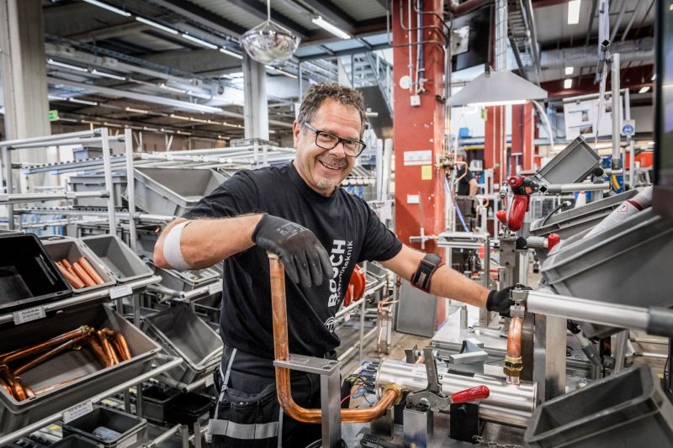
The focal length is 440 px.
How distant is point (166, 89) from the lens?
10766 mm

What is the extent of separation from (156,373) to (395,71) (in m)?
4.04

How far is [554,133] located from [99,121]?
55.3 feet

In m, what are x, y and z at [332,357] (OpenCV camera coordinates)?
(-0.01, 0.52, 1.71)

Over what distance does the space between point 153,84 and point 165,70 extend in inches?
45.4

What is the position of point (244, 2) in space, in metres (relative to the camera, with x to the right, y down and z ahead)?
(-1.25, -3.02, 5.96)

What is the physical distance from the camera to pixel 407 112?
16.3ft

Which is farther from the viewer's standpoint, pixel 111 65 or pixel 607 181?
pixel 111 65

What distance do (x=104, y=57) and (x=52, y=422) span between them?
7.28 m

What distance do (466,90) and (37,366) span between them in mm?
3549

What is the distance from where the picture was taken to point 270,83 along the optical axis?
38.2 ft

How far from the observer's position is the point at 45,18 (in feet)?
22.7

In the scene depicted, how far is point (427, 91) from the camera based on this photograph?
484cm

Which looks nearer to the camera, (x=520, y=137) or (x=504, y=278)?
(x=504, y=278)

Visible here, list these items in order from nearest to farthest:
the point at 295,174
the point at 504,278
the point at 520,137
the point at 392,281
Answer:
the point at 295,174 → the point at 504,278 → the point at 392,281 → the point at 520,137

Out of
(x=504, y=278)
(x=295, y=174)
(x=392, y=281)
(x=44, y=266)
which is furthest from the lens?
(x=392, y=281)

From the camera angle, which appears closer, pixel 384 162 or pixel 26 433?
pixel 26 433

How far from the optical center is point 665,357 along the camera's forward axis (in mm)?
3867

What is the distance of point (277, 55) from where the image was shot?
4.52 m

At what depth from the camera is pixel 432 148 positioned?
4875 mm

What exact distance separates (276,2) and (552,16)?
18.2 ft

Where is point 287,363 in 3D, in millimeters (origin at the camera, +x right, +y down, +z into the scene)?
(-107, 304, 954)

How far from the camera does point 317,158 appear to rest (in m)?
1.56
